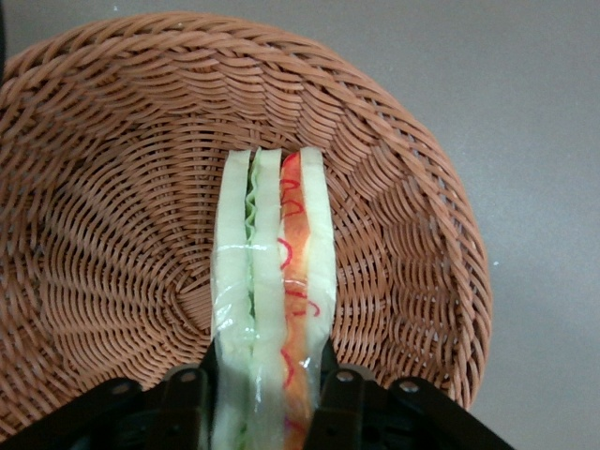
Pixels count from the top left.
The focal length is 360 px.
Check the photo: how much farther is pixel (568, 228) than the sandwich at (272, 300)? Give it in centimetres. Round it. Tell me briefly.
My estimate is 9 centimetres.
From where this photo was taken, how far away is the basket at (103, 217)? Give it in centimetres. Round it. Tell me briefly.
Roughly 21 centimetres.
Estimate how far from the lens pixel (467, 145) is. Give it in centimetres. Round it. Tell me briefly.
It's roughly 21 centimetres from the lens.
